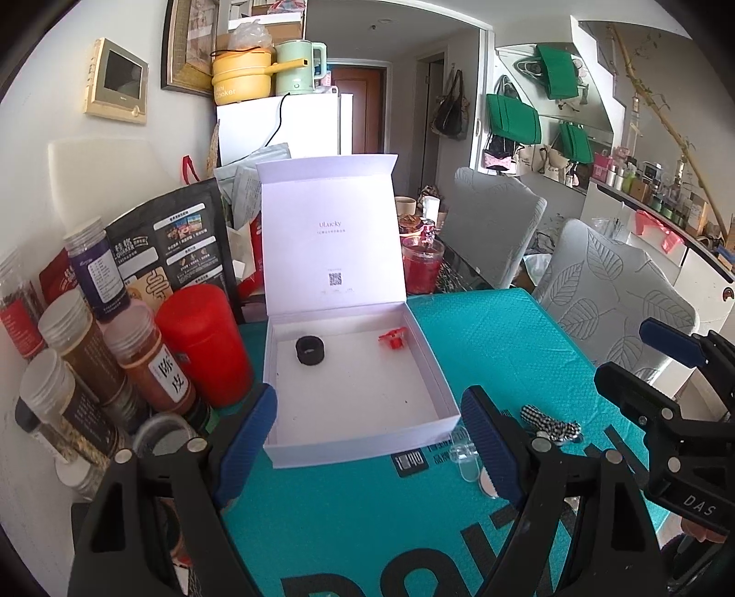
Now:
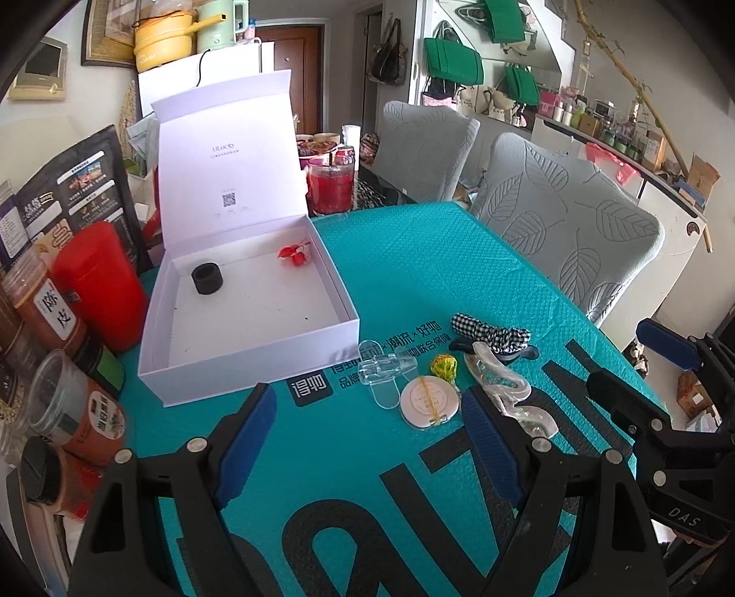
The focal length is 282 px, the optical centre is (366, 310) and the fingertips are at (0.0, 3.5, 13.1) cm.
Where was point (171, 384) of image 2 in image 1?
[289, 454]
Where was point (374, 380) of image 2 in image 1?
[462, 459]
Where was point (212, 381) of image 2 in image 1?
[329, 454]
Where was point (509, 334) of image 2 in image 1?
[565, 427]
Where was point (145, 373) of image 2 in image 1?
[269, 445]
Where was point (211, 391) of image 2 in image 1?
[322, 460]
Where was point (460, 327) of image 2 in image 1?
[528, 417]
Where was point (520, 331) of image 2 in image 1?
[573, 425]
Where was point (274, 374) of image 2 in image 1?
[381, 451]
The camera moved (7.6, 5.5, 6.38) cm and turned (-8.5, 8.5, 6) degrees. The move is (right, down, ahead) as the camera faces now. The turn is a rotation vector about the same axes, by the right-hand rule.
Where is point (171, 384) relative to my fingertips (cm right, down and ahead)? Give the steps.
In image 1: (289, 454)
Lens distortion: too large to triangulate
Estimated depth ≈ 21.1 cm
Right of the camera ≈ -18.2 cm
Down from the camera ≈ 6.8 cm
Offset = (right, down, depth) - fingertips = (-18.2, 6.8, 21.1) - (0.0, 3.5, 13.1) = (-18.2, 3.3, 8.0) cm
Between the fingers? no
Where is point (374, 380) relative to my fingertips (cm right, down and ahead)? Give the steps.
In image 1: (462, 459)
Lens distortion: too large to triangulate
Estimated depth ≈ 25.7 cm
Right of the camera = (x - centre x) * depth / focal length = (374 - 366) * 25.7 / 282 = 0.7 cm
Down from the camera = (y - centre y) * depth / focal length = (380 - 310) * 25.7 / 282 = 6.4 cm
Offset = (right, down, depth) - fingertips = (0.7, 6.4, 25.7) - (0.0, 3.5, 13.1) = (0.7, 2.9, 12.6) cm
Between the fingers? no
